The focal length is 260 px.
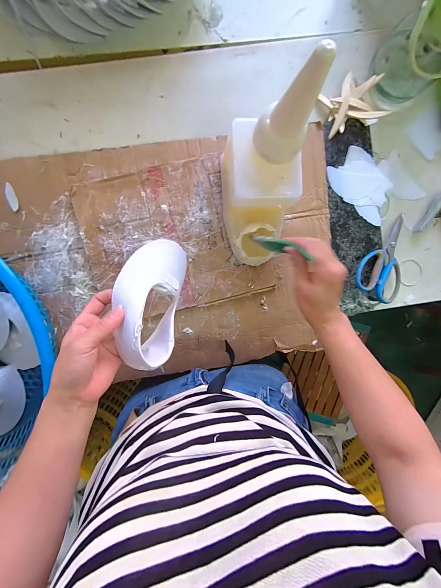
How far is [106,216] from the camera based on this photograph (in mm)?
466

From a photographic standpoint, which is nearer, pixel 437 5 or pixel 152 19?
pixel 437 5

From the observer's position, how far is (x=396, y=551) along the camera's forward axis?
7.48 inches

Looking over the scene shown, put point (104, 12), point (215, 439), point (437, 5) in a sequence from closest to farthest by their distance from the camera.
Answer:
point (215, 439), point (437, 5), point (104, 12)

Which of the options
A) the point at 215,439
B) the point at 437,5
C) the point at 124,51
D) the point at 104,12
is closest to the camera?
the point at 215,439

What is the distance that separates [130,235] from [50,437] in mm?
327

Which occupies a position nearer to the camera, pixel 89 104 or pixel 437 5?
pixel 437 5

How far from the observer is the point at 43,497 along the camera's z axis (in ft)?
0.892

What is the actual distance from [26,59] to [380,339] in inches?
65.95

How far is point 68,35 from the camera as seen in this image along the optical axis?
1.508 feet

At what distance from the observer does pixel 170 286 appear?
349mm

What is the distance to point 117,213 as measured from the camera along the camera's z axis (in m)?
0.468

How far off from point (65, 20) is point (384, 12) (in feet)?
1.913

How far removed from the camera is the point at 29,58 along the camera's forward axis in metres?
0.485

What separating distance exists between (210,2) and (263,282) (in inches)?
21.08

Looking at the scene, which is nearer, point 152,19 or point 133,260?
point 133,260

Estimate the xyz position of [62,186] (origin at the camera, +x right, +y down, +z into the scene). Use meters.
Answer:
(-0.284, -0.194, 0.467)

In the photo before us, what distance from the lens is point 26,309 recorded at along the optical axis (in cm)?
35.5

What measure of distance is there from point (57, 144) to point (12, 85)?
124 mm

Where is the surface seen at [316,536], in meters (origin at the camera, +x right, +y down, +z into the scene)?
(0.069, 0.175, 0.187)

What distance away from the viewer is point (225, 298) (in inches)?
19.86

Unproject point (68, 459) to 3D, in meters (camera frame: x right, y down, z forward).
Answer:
(-0.171, 0.187, 0.293)

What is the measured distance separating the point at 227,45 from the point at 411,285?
60.5 cm
